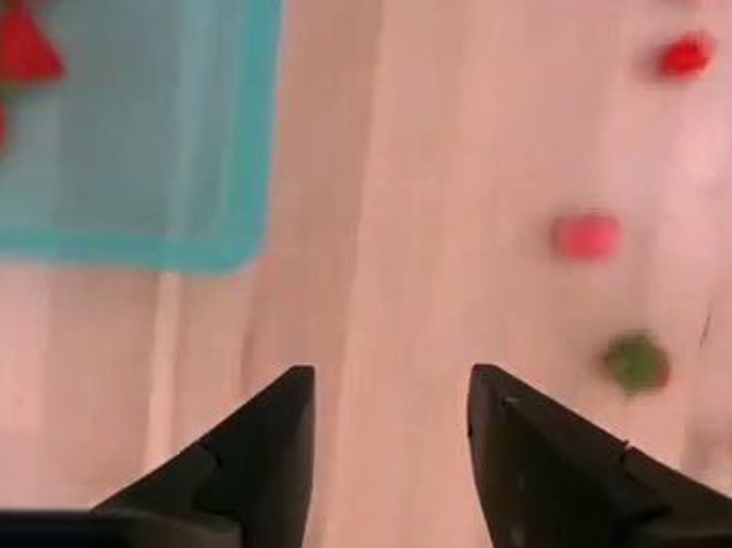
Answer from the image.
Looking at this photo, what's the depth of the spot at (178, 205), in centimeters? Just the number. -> 28
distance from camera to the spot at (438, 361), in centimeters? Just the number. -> 33
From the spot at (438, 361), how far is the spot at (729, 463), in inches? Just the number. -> 9
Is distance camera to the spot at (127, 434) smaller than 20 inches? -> yes
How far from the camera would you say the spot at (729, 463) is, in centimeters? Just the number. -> 42
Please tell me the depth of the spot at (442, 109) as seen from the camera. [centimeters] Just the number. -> 32
